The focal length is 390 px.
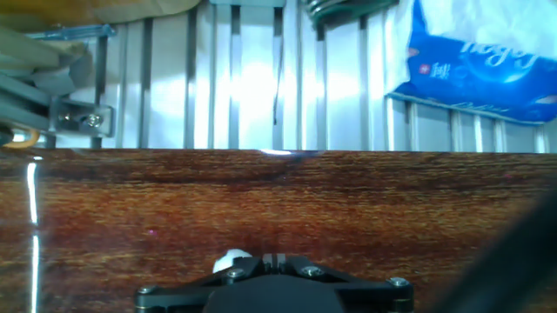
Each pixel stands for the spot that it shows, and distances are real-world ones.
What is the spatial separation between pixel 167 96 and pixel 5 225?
0.568ft

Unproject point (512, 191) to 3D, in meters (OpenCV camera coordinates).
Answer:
(0.206, 0.035, 0.352)

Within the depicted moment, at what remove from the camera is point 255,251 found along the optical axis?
0.34 m

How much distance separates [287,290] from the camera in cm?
10.7

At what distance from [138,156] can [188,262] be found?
10.1cm

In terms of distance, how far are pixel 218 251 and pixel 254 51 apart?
18.3cm

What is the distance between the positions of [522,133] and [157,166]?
33.2 cm

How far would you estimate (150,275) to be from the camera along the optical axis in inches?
13.04

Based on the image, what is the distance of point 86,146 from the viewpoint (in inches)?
13.57

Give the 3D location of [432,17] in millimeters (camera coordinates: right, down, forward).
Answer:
(124, -111, 324)

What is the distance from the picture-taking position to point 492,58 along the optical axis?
32.0 centimetres

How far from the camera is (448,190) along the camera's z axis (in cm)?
35.0

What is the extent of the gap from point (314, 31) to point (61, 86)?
0.751ft

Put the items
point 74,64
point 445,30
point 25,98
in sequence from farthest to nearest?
1. point 74,64
2. point 445,30
3. point 25,98

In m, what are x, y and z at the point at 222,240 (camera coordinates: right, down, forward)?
(-0.051, 0.075, 0.337)

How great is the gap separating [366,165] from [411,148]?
1.77 inches

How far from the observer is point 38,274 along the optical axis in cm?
32.7

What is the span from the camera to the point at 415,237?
343mm

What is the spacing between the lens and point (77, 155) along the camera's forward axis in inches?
13.48

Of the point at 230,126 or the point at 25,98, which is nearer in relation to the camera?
the point at 25,98

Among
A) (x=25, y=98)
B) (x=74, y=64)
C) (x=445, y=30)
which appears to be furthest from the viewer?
(x=74, y=64)

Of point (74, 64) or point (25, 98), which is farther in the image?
point (74, 64)
